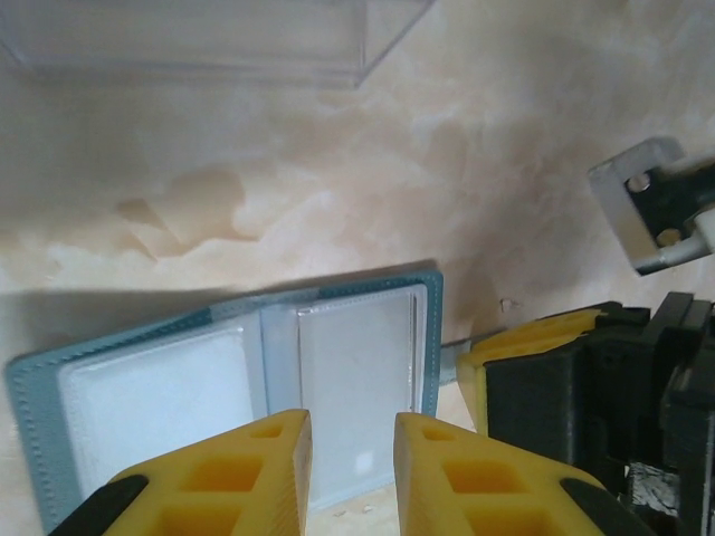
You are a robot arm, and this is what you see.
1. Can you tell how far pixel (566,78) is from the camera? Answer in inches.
I'd say 8.0 in.
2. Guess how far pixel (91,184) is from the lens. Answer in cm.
Depth: 12.9 cm.
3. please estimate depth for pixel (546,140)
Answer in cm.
About 20.8 cm from the camera.
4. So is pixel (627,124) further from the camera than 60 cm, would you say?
no
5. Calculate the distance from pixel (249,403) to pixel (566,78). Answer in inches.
Somewhere around 7.9 in.
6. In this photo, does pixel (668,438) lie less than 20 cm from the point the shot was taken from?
yes
